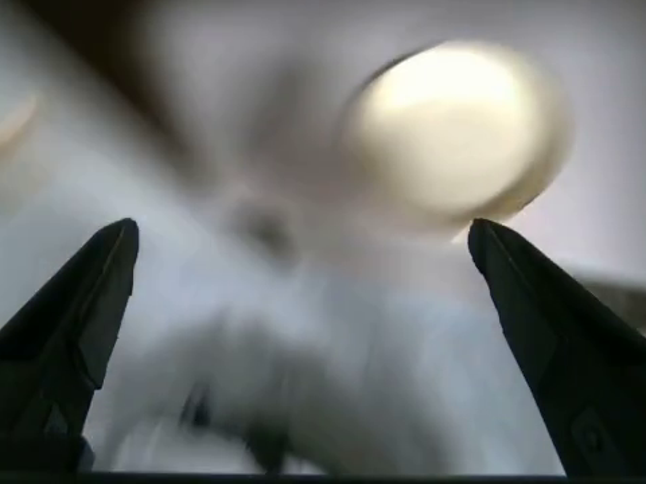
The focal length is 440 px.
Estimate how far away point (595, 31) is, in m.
0.333
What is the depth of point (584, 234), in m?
0.301
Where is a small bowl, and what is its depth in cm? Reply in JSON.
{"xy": [458, 128], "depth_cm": 34.7}
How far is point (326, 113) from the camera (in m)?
0.382
